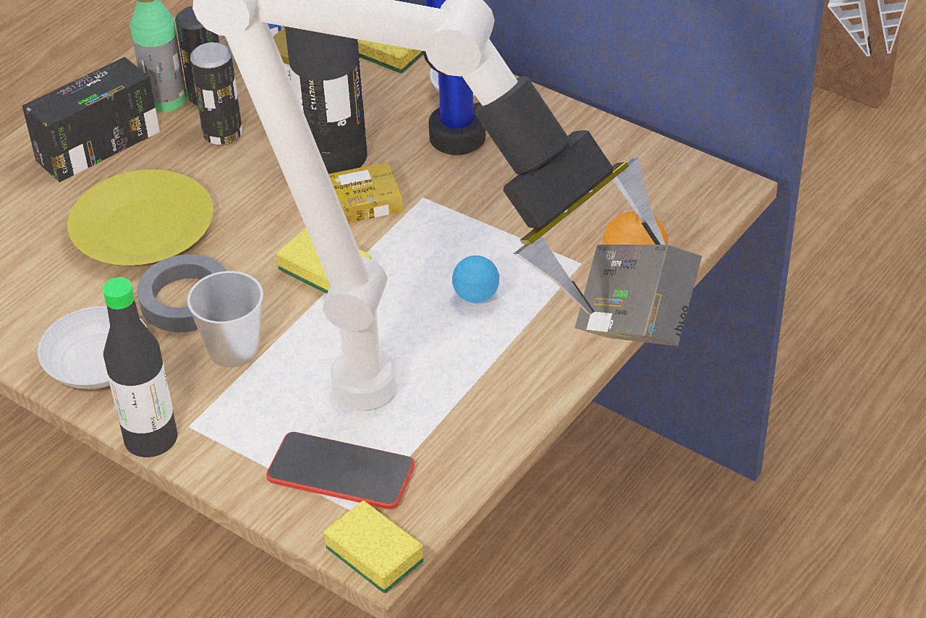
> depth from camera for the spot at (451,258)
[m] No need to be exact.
2.2
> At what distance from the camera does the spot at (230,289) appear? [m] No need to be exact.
2.1
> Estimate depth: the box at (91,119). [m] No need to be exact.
2.3
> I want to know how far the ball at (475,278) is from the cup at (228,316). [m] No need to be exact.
0.3
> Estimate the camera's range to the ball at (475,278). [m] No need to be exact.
2.1
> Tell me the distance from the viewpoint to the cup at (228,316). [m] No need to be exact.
2.1
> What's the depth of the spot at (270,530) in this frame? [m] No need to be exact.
1.9
